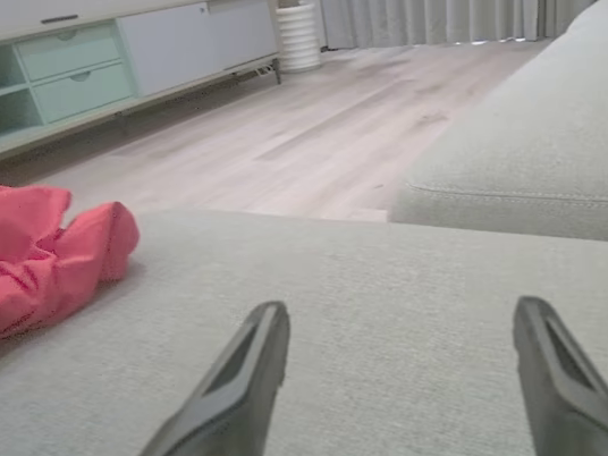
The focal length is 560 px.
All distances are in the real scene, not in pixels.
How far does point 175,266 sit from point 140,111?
2.886m

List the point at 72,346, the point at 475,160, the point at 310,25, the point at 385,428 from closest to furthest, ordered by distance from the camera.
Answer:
1. the point at 385,428
2. the point at 72,346
3. the point at 475,160
4. the point at 310,25

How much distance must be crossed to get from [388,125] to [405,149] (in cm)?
32.4

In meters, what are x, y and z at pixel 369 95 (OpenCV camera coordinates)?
(0.304, -0.608, 2.618)

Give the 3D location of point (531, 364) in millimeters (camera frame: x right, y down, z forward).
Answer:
(37, 23, 87)

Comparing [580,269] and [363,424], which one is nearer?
[363,424]

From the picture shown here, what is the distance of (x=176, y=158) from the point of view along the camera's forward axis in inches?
86.36

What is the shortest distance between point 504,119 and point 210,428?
65.2cm

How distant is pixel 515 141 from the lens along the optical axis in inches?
23.30

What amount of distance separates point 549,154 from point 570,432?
536mm

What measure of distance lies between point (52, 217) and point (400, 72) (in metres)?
2.897

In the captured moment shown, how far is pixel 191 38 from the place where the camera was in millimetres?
2728

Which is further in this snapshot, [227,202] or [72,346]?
[227,202]

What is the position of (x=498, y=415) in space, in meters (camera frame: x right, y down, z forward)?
(0.078, 0.076, 0.211)

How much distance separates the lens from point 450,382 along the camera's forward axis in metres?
0.236

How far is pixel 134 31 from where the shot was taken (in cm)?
248.0

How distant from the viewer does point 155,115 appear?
3.032 meters

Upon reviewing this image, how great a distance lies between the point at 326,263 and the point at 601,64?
66.0 centimetres

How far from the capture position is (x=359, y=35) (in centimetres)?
411.7

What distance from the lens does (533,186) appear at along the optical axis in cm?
52.8

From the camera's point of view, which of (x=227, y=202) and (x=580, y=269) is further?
(x=227, y=202)

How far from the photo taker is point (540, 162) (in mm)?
545

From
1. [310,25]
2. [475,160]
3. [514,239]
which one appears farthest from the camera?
[310,25]
